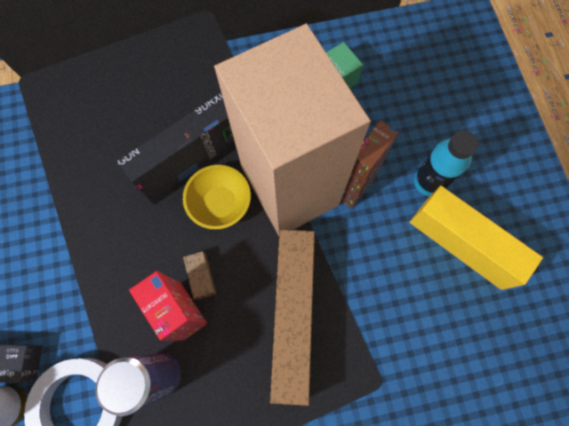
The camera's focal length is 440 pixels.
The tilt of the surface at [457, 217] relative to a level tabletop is 0°.
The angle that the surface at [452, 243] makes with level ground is 90°.
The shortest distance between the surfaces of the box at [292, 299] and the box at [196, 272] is 8.0 cm.
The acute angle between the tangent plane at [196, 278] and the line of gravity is 90°.
